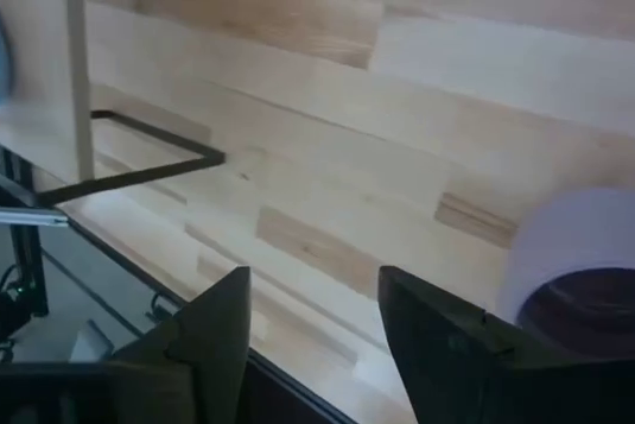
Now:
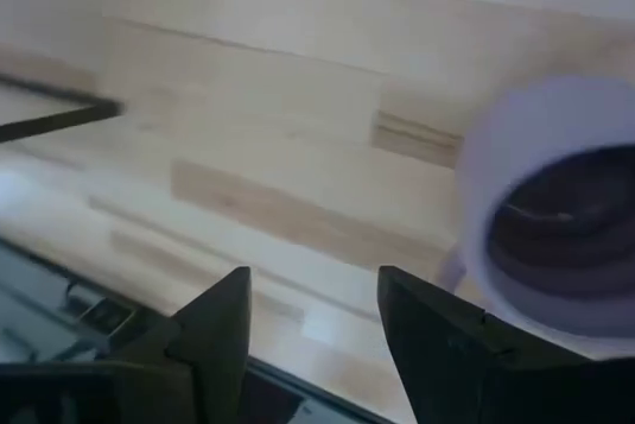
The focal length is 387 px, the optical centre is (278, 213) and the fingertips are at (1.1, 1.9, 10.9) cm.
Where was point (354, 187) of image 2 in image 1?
[416, 252]
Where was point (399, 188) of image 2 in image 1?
[457, 259]
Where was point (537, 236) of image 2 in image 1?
[578, 321]
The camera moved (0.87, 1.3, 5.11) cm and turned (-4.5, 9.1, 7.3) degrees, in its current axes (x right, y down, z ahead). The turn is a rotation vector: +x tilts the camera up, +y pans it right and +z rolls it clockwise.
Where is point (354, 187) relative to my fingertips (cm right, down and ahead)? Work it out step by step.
Same point in image 1: (416, 252)
Lens distortion: small
Corrected for the turn = (416, 252) rotated by (4.5, -9.1, -7.3) degrees = (351, 207)
Parallax in y = 207 - 187 = 20 px
Pixels from centre = 207 - 213 = -6 px
Depth = (focal length * move down - pixels from centre * move ahead) / parallax = (387 * 1.3 - (-6) * 5.11) / 20 = (503.1 - (-30.66)) / 20 = 533.76 / 20 = 26.7 cm
Right of the camera = (x - centre x) * depth / focal length = (354 - 278) * 26.7 / 387 = 5.2 cm
Down from the camera = (y - centre y) * depth / focal length = (187 - 213) * 26.7 / 387 = -1.8 cm
Offset = (right, down, depth) - fingertips = (5.2, -1.8, 26.7) - (1.1, 1.9, 10.9) = (4.1, -3.7, 15.8) cm
Between the fingers? no
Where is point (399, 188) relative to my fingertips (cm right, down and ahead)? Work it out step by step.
Same point in image 1: (457, 259)
Lens distortion: small
Corrected for the turn = (457, 259) rotated by (4.5, -9.1, -7.3) degrees = (389, 209)
Parallax in y = 209 - 188 = 21 px
Pixels from centre = 209 - 213 = -4 px
Depth = (focal length * move down - pixels from centre * move ahead) / parallax = (387 * 1.3 - (-4) * 5.11) / 21 = (503.1 - (-20.44)) / 21 = 523.54 / 21 = 24.9 cm
Right of the camera = (x - centre x) * depth / focal length = (399 - 278) * 24.9 / 387 = 7.8 cm
Down from the camera = (y - centre y) * depth / focal length = (188 - 213) * 24.9 / 387 = -1.6 cm
Offset = (right, down, depth) - fingertips = (7.8, -1.6, 24.9) - (1.1, 1.9, 10.9) = (6.7, -3.5, 14.0) cm
Between the fingers? no
